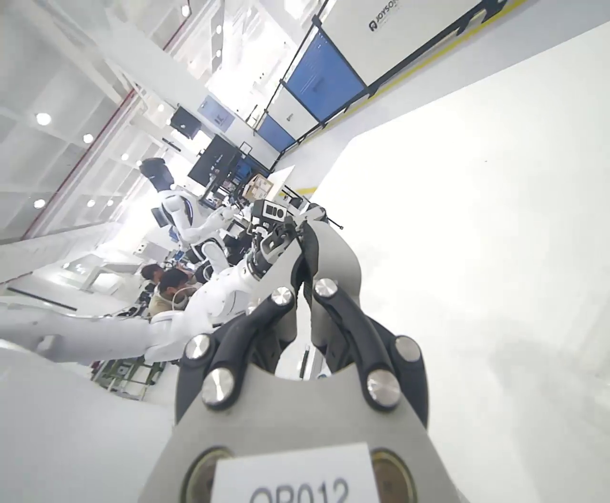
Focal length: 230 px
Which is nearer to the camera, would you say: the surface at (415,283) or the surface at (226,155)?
The surface at (415,283).
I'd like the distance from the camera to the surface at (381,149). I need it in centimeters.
58.9cm.
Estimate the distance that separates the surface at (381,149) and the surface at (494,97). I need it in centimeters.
24.8cm.
